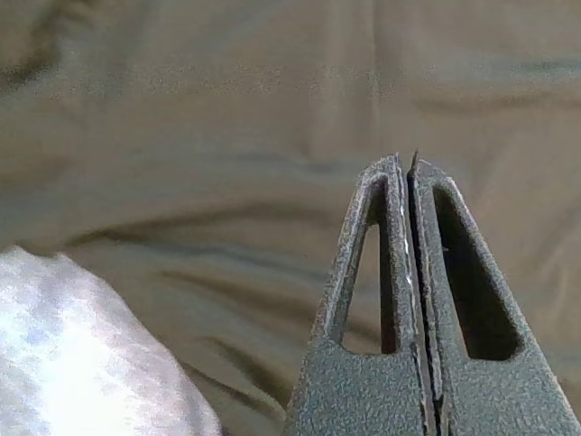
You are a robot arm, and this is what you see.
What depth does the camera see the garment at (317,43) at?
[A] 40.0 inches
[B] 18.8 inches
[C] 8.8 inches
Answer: C
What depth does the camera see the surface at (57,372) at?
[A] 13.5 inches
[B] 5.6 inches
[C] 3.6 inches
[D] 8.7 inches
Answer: D
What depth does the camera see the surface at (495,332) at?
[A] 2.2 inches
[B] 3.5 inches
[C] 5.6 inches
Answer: B
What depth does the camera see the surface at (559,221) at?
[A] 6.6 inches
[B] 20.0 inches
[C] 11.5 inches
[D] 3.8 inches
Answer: C
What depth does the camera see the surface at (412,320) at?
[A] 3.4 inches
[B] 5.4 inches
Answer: A
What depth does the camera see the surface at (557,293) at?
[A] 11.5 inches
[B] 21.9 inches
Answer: A
